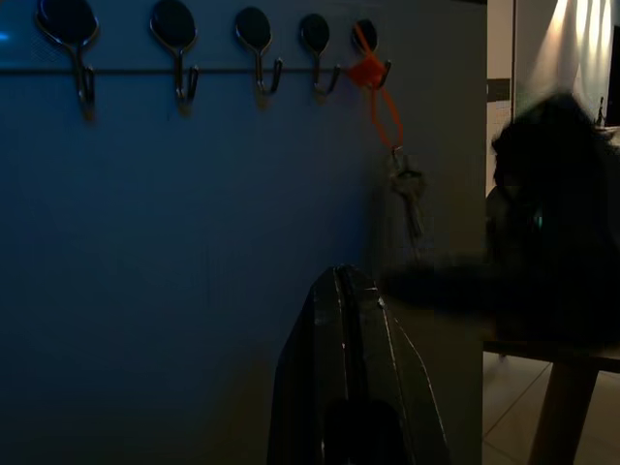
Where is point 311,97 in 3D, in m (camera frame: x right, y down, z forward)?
(0.001, -0.078, 0.221)

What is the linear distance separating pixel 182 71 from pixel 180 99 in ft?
0.040

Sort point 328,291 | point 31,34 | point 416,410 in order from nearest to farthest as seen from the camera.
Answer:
1. point 416,410
2. point 328,291
3. point 31,34

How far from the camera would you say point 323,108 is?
22.6 centimetres

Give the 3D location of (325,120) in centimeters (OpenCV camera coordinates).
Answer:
(0.9, -6.7, 22.9)

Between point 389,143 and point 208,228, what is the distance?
0.455 ft

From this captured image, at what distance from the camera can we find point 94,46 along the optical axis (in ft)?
0.485

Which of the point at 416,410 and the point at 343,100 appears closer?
the point at 416,410

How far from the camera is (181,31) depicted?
6.53 inches

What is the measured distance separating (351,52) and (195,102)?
4.21 inches

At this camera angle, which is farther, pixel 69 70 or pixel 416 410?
pixel 69 70

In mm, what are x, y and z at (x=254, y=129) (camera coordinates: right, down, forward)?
(-29, -54, 200)

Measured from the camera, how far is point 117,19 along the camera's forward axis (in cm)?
15.2

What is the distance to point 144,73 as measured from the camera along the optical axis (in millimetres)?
161

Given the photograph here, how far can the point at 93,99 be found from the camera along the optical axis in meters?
0.151

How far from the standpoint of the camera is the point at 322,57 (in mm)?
220

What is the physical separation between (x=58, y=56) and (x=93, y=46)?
13mm

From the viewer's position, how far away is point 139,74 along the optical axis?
0.160 meters

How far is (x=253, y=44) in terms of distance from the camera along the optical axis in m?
0.190

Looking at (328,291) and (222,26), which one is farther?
(222,26)

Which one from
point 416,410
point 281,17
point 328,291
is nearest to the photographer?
point 416,410

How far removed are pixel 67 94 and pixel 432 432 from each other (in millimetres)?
163

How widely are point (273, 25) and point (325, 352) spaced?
7.16 inches
